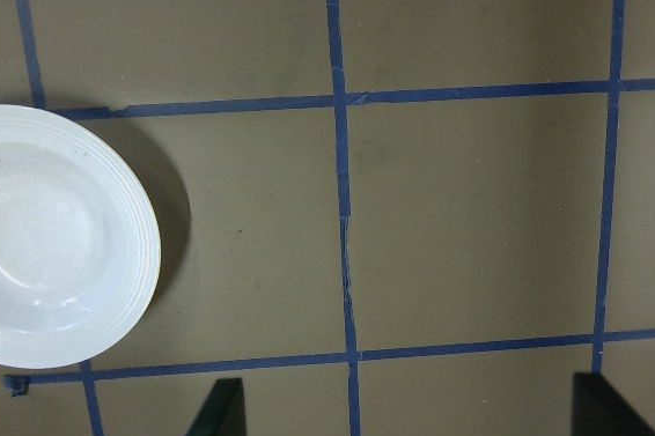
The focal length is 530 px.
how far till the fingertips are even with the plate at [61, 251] approx. 30.2 centimeters
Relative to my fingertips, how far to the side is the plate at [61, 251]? left: 27.5 centimeters
